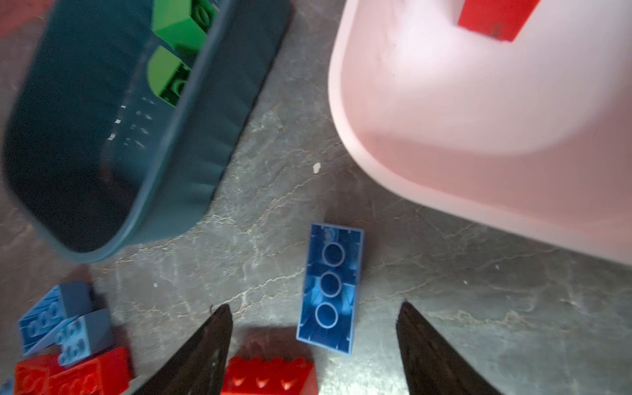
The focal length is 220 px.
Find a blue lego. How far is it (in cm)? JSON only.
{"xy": [336, 243], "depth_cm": 13.0}
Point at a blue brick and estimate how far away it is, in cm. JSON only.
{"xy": [84, 338], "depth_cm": 18.7}
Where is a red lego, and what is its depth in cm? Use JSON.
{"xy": [253, 376], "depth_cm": 13.7}
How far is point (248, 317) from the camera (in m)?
0.165
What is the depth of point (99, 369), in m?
0.174
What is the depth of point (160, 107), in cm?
20.9
